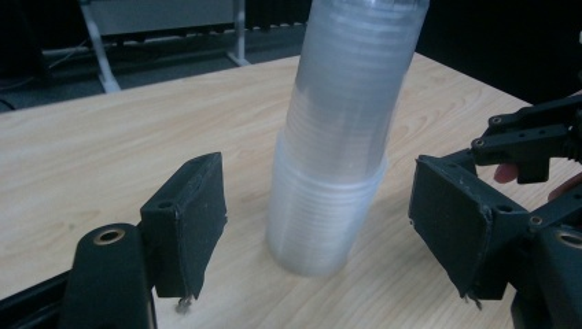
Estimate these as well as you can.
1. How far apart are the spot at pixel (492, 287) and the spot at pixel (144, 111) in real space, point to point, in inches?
15.1 inches
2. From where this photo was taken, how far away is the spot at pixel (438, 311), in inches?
8.6 inches
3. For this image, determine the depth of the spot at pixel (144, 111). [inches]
14.3 inches
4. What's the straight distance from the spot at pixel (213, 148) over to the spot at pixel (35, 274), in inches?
7.1 inches
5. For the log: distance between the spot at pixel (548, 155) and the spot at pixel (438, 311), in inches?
5.1 inches
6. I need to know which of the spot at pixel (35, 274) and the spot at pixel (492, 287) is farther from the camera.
the spot at pixel (35, 274)
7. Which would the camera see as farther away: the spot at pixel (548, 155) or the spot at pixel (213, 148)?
the spot at pixel (213, 148)
